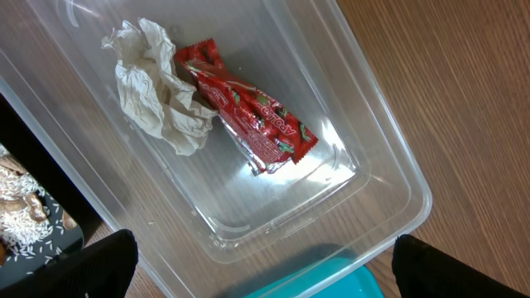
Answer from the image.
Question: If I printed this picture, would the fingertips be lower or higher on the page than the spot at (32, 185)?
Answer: Lower.

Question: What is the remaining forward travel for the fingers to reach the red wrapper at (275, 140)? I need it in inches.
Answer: 5.3 in.

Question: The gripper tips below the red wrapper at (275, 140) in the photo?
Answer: Yes.

